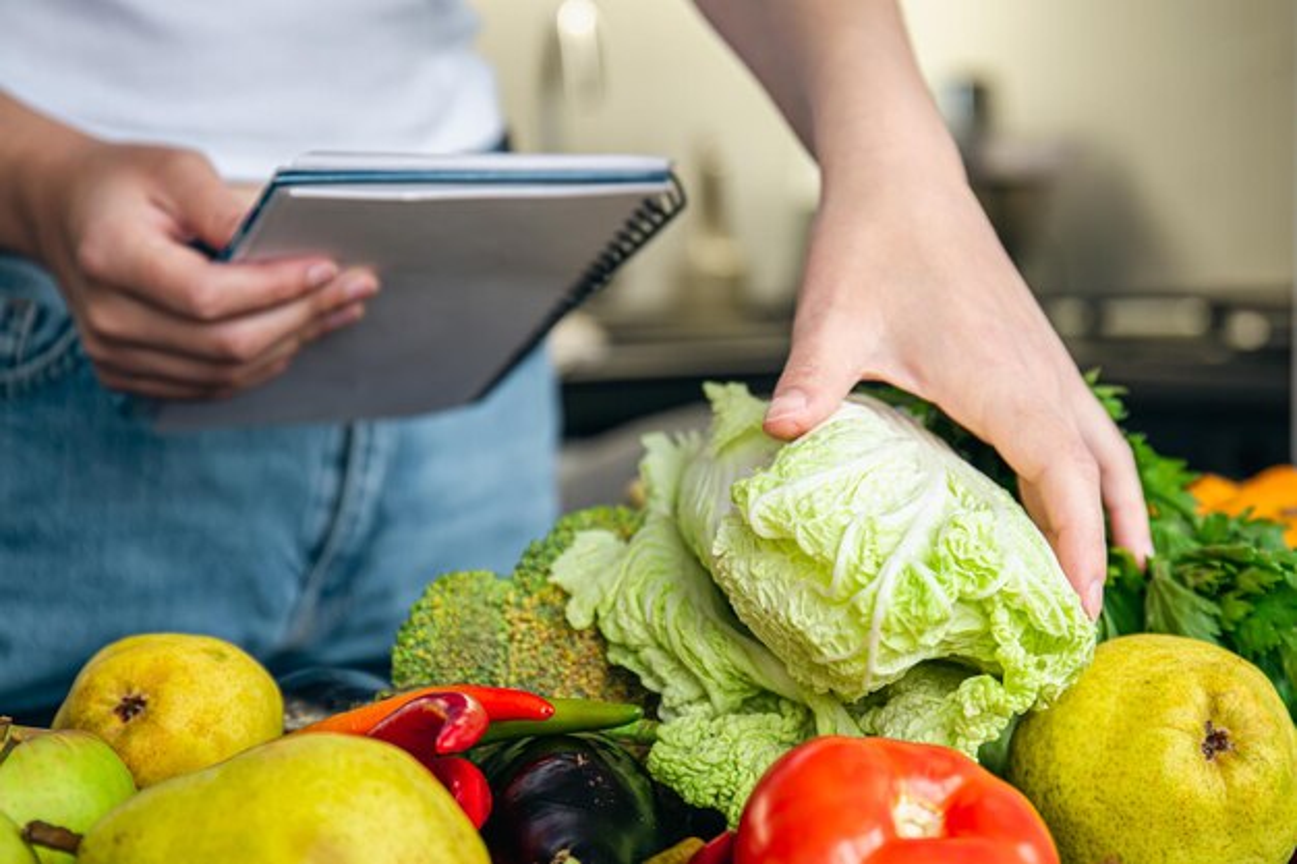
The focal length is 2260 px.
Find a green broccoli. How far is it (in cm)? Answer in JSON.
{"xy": [514, 626], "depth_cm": 80.5}
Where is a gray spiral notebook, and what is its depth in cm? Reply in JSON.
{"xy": [436, 270], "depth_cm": 93.5}
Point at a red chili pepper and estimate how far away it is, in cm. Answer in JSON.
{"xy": [479, 693], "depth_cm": 69.8}
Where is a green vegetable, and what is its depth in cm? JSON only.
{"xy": [823, 593], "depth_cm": 71.1}
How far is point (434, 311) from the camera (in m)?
0.975
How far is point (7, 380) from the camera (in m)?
1.063
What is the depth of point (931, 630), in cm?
70.2
